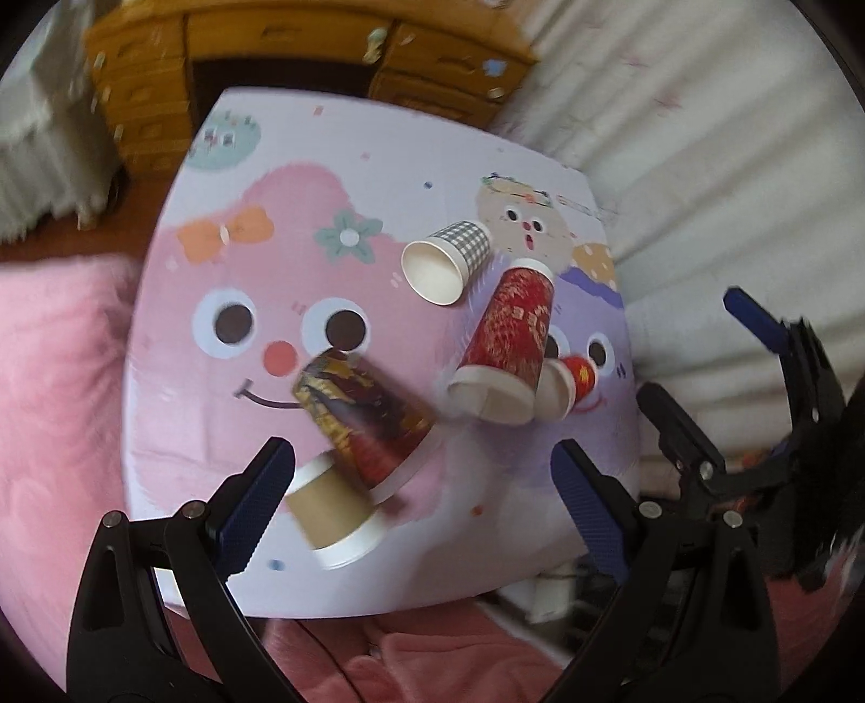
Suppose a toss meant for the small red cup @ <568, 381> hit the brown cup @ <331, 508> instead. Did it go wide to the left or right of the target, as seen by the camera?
Left.
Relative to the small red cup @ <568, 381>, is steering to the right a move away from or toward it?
Toward.
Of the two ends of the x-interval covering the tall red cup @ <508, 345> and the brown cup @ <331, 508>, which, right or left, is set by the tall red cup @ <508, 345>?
Right.
